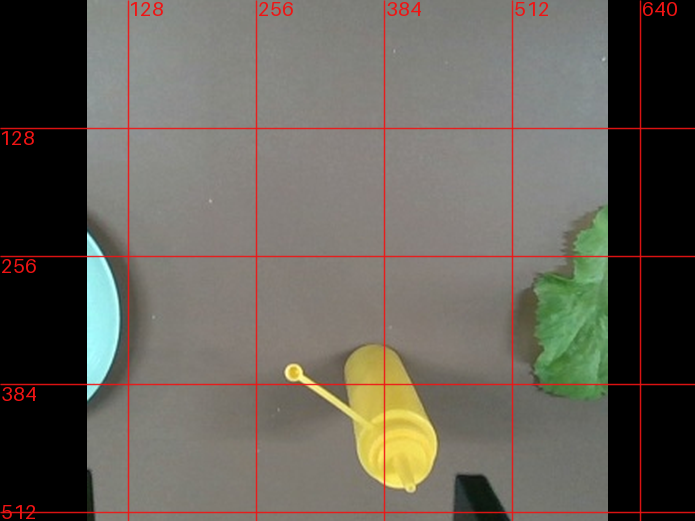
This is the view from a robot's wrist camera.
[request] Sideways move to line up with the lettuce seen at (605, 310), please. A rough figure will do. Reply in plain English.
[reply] 0.24 m right, roughly.
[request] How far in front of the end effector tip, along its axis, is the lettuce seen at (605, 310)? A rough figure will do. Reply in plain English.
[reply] About 0.31 m along the axis.
